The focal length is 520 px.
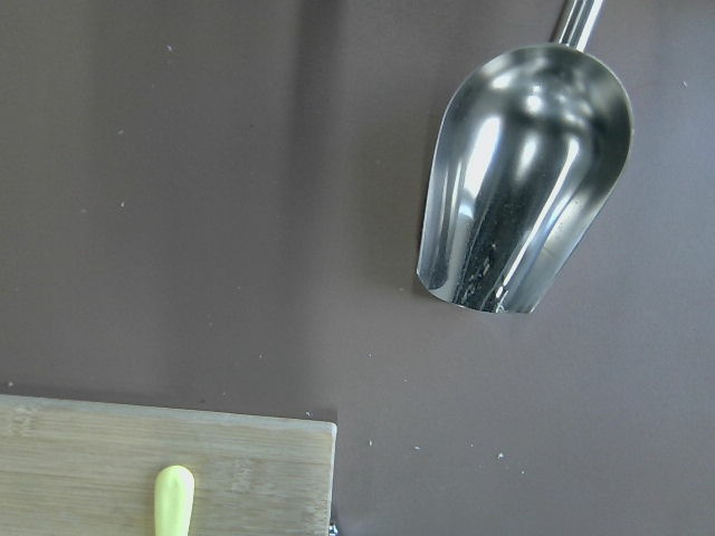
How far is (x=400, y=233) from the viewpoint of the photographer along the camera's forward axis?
0.31 meters

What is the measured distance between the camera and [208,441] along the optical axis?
1.003 ft

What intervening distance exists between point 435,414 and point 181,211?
19.8 cm

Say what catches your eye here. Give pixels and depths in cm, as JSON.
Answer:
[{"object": "metal scoop", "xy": [525, 180], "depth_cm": 28.0}]

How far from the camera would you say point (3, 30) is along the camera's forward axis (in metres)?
0.30

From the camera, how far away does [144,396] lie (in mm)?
321

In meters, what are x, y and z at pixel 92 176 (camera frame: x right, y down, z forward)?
(-0.160, -0.054, 0.310)

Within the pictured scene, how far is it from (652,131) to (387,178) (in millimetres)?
157

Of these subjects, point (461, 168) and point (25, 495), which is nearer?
point (461, 168)

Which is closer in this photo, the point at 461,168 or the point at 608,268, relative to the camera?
the point at 461,168

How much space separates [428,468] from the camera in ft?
1.05

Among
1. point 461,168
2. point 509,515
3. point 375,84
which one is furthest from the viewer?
point 509,515

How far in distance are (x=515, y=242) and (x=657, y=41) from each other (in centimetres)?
14.5

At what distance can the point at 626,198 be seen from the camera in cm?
30.5

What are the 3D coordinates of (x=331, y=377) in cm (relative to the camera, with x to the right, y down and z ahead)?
(-1.7, 6.9, 31.8)

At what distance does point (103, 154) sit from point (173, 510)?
214mm

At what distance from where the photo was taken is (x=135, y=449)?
1.006ft

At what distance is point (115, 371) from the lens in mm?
320
